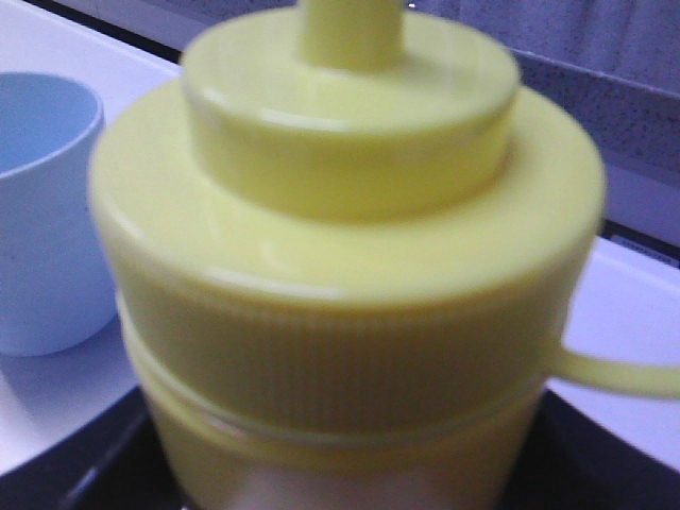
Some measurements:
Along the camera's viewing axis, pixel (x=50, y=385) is 188mm out.
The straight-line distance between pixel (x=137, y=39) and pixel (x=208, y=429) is 554mm.
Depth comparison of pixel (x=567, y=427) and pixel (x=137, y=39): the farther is pixel (x=137, y=39).
